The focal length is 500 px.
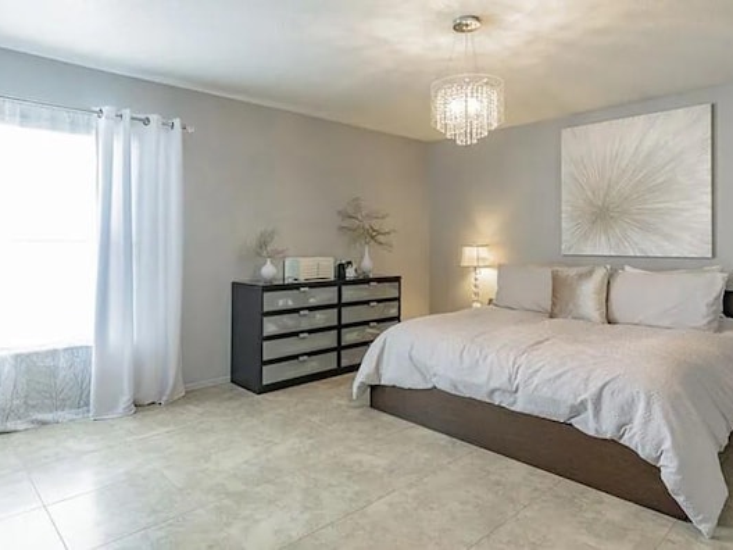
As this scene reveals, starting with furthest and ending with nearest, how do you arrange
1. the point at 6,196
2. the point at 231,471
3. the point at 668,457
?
the point at 6,196 → the point at 231,471 → the point at 668,457

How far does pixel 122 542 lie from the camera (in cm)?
203

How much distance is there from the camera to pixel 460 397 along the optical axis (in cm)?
307

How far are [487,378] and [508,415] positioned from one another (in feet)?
0.76

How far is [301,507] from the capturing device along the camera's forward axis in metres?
2.29

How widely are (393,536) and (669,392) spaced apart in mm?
1375

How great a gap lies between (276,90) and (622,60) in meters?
2.53

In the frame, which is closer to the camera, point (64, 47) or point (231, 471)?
point (231, 471)

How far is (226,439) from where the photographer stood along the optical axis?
122 inches

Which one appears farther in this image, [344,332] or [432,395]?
[344,332]

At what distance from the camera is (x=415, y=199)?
19.2 ft

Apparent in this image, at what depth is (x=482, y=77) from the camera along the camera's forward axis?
2.89 meters

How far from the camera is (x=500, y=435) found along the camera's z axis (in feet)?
9.38

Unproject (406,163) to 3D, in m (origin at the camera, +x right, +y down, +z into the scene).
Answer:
(0.45, -1.27, 5.73)

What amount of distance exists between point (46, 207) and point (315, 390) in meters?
2.33

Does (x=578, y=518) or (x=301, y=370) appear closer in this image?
(x=578, y=518)

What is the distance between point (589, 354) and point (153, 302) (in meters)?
2.98

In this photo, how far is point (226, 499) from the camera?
93.3 inches

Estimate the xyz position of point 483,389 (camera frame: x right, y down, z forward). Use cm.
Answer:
(68, 66, 289)

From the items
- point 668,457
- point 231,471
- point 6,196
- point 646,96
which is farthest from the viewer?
point 646,96

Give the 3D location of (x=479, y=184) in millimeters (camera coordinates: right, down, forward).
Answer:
(1221, -979, 5402)

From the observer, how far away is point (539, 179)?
4.88 m

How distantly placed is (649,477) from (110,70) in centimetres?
413
